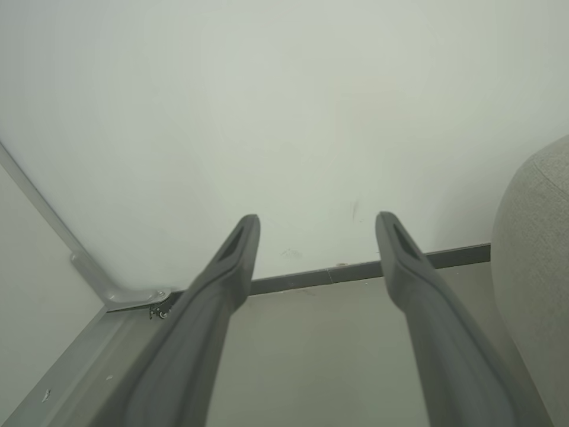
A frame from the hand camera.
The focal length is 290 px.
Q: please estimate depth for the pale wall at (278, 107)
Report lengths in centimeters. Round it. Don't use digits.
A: fifty-five centimetres
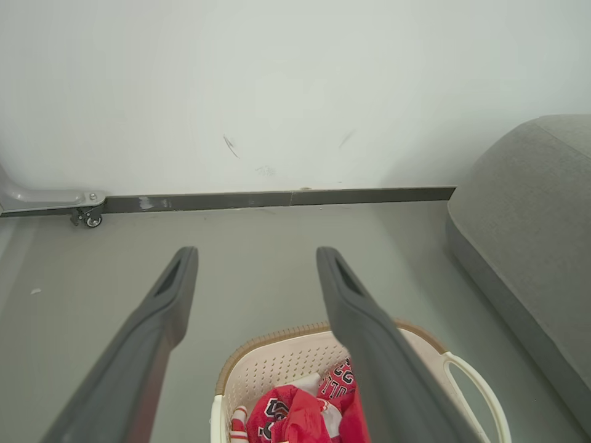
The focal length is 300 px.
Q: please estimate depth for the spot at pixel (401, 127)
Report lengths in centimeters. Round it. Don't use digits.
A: seventy-four centimetres
